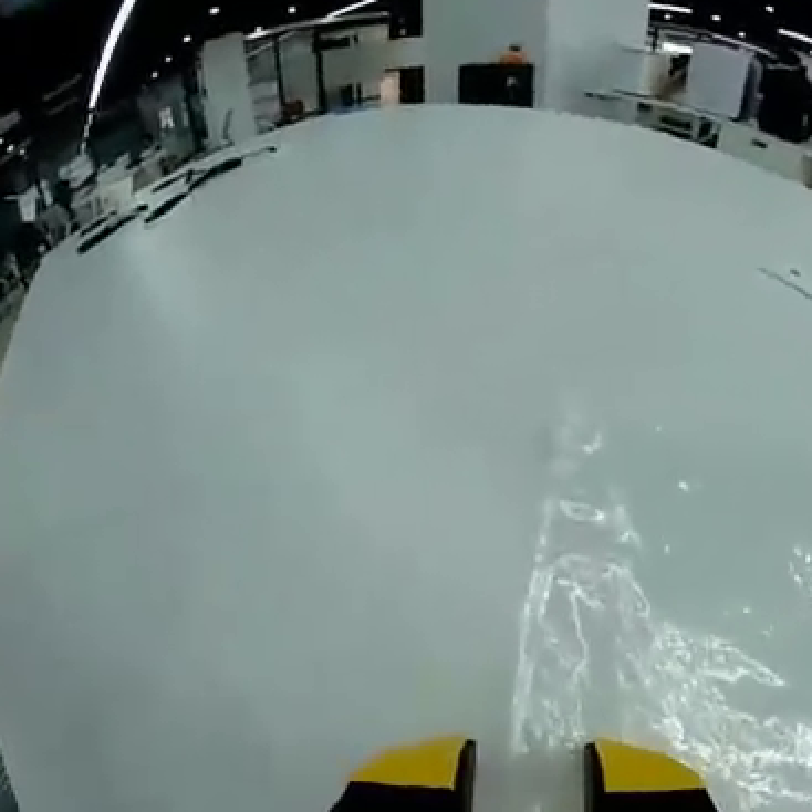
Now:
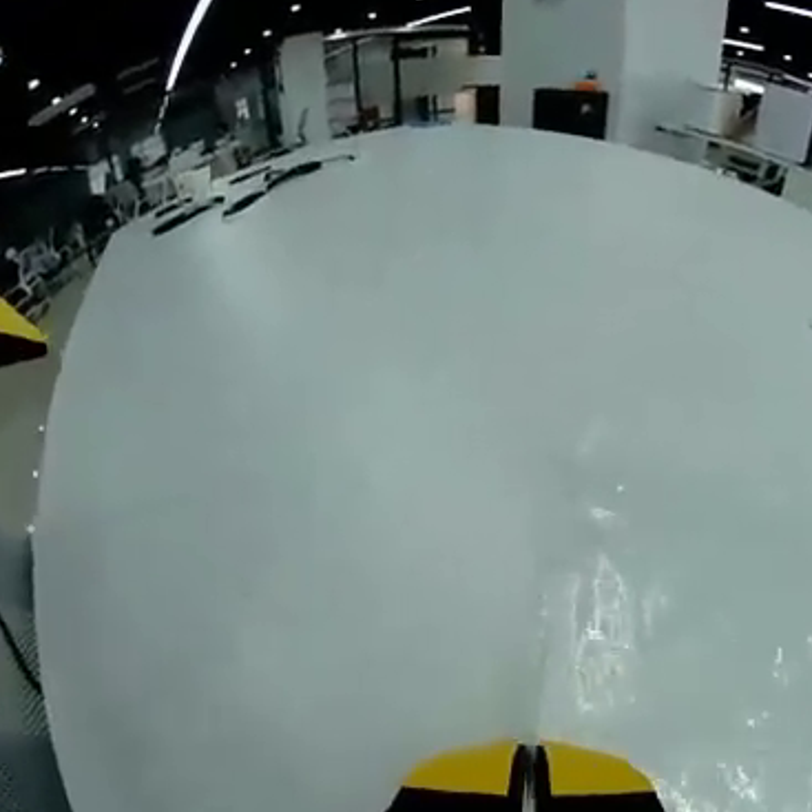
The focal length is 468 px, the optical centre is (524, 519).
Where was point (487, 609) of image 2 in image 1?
[466, 589]
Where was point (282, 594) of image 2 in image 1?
[236, 601]
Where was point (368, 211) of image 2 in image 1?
[297, 198]
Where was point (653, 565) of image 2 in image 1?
[642, 519]
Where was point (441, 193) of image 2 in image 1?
[371, 173]
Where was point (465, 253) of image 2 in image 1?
[401, 225]
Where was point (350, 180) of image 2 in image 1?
[278, 172]
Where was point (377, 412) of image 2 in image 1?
[320, 391]
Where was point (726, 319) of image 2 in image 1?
[680, 267]
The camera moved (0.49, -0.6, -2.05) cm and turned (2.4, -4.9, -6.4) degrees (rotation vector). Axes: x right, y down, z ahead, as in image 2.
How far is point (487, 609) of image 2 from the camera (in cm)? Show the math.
Same point in image 1: (466, 589)
Lens distortion: small
Corrected for the turn = (466, 589) rotated by (-2.4, 4.9, 6.4) degrees = (497, 604)
Disparity in x = 497 - 487 = 10 px
Pixels from centre = 497 - 524 = -27 px
Depth = (focal length · move right - pixels from centre · move ahead) / disparity = (468 · 0.49 - (-27) · (-2.05)) / 10 = (229.32 - 55.35) / 10 = 173.97 / 10 = 17.4 cm
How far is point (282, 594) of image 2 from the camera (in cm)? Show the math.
Same point in image 1: (236, 601)
Lens distortion: too large to triangulate
Estimated depth ≈ 17.4 cm
